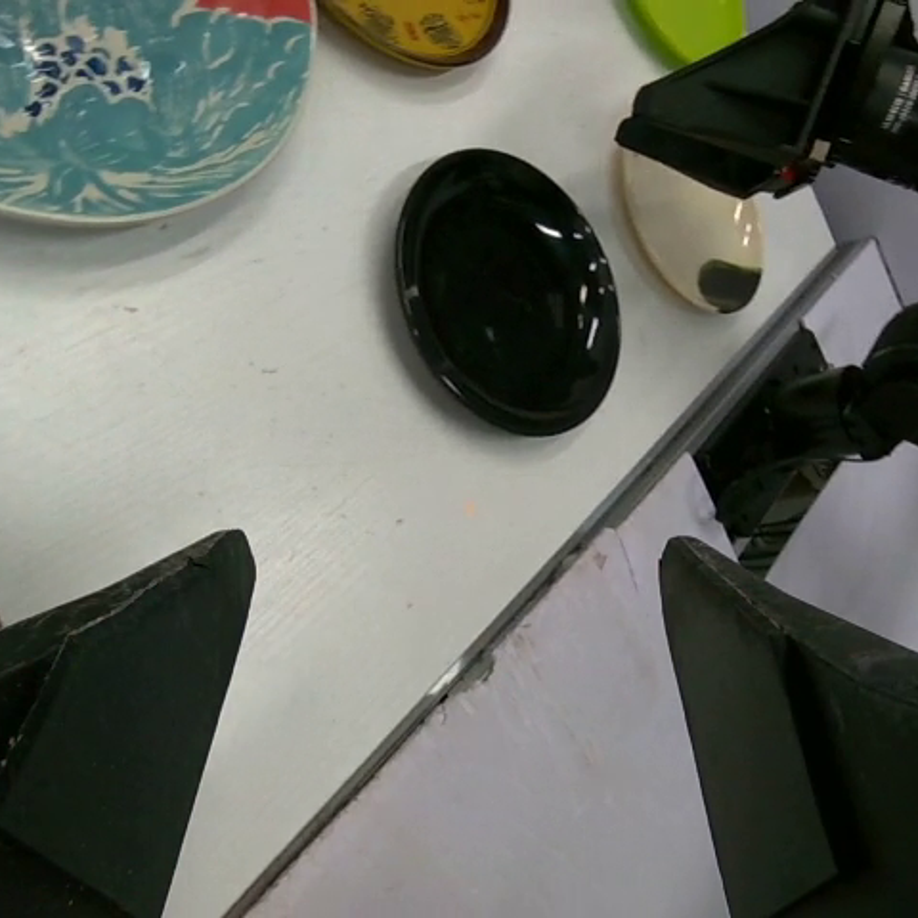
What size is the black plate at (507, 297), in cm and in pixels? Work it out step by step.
True size ≈ 14.8 cm
Opposite edges: (460, 151), (554, 432)
Size in pixels = √((554 − 460)² + (432 − 151)²) = 296 px
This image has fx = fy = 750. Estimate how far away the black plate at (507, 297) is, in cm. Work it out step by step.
Distance = focal length × true size ÷ size in pixels = 750 × 14.8 ÷ 296 = 37.5 cm
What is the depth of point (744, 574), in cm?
11.6
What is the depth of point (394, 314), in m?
0.354
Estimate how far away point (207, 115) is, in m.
0.294
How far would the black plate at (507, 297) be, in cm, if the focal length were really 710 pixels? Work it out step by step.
Distance = focal length × true size ÷ size in pixels = 710 × 14.8 ÷ 296 = 35.5 cm
